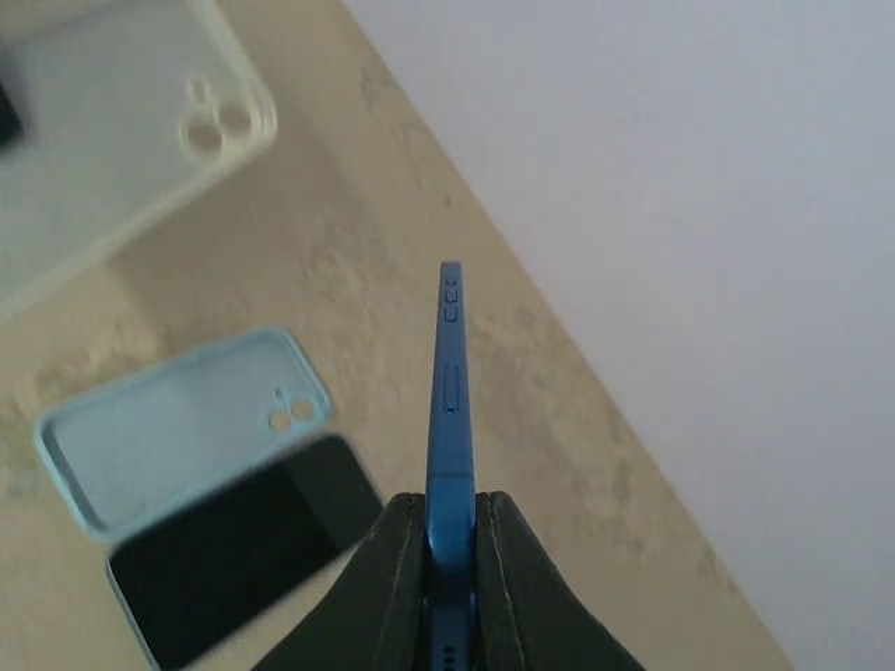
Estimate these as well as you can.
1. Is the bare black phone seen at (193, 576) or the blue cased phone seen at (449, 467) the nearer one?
blue cased phone
